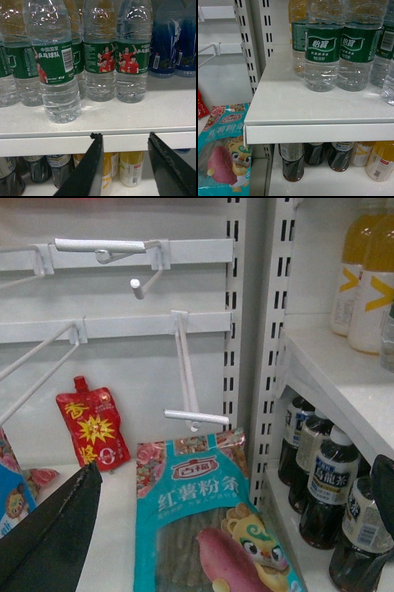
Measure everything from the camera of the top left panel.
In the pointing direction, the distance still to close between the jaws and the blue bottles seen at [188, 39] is 37.0 centimeters.
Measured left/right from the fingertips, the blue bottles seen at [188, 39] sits 18.6 centimeters to the right.
